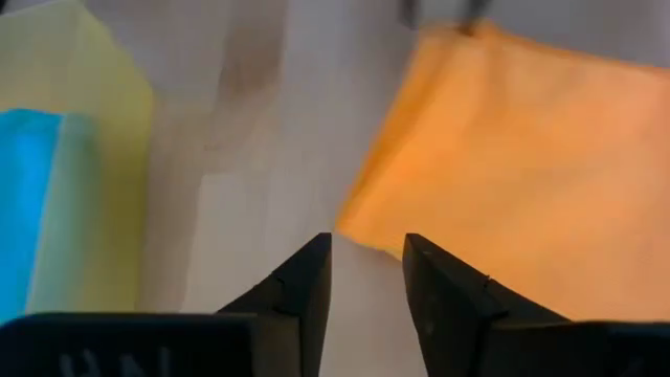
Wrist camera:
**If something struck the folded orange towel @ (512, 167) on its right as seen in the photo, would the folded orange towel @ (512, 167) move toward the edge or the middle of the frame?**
the middle

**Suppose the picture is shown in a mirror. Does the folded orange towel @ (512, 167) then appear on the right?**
no

